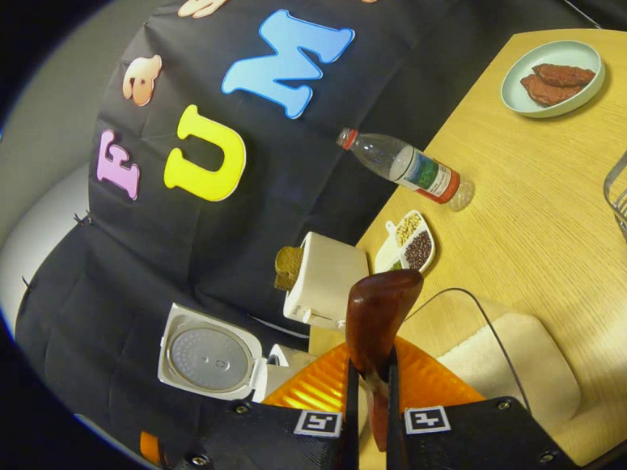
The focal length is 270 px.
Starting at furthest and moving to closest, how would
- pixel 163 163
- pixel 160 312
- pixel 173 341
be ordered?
1. pixel 160 312
2. pixel 163 163
3. pixel 173 341

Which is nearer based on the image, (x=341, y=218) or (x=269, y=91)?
(x=269, y=91)

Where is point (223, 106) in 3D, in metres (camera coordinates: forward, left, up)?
(0.680, 0.301, 0.438)

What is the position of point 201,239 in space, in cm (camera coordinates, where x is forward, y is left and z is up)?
(96.2, 44.5, -2.3)

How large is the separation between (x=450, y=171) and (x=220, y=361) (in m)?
0.633

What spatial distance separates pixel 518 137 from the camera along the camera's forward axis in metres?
0.275

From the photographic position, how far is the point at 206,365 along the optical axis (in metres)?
0.498

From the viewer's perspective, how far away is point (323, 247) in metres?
0.584

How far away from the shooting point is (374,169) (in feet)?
1.160

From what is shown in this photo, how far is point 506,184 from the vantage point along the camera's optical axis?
0.934 ft

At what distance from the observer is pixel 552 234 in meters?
0.188

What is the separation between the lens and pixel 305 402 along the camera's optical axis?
0.268ft

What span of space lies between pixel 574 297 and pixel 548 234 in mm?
90

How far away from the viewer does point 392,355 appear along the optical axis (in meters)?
0.111

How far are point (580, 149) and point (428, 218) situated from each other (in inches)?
12.75

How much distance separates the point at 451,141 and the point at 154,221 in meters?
1.081

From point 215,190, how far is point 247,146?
8.32 inches

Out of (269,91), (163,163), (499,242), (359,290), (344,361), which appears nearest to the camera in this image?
(359,290)

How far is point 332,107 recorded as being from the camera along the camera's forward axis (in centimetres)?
63.5

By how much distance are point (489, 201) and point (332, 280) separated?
1.081 feet

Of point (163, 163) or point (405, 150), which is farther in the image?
point (163, 163)

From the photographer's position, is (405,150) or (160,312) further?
(160,312)

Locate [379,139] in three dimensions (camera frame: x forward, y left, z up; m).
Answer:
(0.329, -0.087, 0.150)
